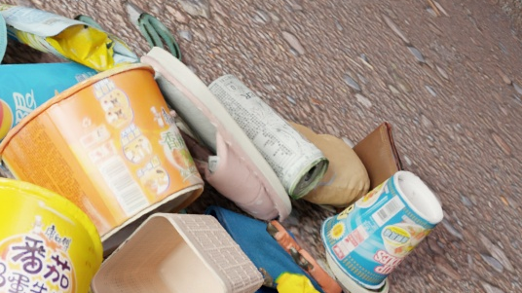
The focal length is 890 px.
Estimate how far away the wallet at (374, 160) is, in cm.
109.6
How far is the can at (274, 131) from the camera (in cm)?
93.5
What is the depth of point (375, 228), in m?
0.941
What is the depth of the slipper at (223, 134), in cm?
86.6
